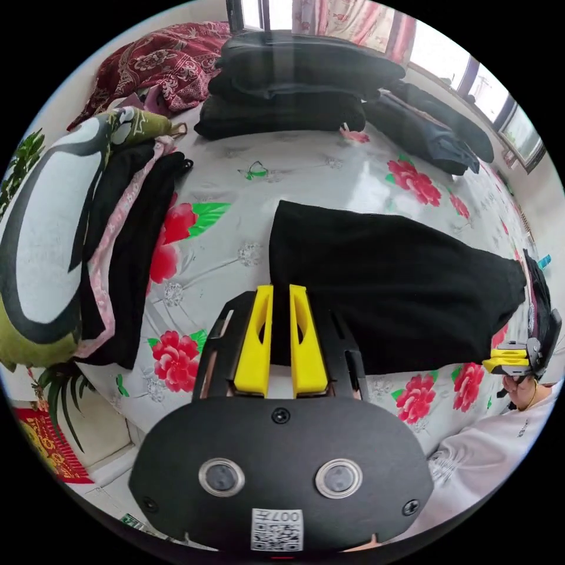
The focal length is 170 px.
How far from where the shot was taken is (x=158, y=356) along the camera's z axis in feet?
0.525

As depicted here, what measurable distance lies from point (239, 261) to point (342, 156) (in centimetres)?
26.4

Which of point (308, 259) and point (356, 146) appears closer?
point (308, 259)

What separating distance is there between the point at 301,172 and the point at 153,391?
0.371 m

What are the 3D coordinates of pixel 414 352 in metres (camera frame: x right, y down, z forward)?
(0.160, 0.080, 0.156)

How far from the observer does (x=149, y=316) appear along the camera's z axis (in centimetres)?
17.2

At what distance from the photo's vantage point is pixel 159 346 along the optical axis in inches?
6.43

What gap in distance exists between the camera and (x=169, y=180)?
182 mm

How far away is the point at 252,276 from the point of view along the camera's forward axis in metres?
0.183

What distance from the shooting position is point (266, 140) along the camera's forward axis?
0.244 m

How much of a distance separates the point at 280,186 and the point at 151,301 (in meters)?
0.237

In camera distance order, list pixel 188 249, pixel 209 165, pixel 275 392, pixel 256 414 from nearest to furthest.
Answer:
pixel 256 414, pixel 275 392, pixel 188 249, pixel 209 165

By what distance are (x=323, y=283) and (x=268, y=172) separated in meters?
0.189

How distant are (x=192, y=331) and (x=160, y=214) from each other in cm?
16.6

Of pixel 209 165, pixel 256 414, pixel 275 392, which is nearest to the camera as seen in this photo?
pixel 256 414

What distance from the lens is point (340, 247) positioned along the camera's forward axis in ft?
0.596

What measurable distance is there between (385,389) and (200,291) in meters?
0.248

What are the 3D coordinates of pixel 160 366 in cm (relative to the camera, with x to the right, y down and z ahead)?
(-15.1, 9.8, 15.7)

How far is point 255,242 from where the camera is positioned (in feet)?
0.629

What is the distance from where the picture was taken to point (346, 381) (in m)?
0.061

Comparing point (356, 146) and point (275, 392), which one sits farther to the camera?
point (356, 146)

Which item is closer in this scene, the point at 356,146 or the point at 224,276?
the point at 224,276

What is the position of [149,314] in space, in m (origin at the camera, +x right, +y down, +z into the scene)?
(-0.175, 0.036, 0.173)
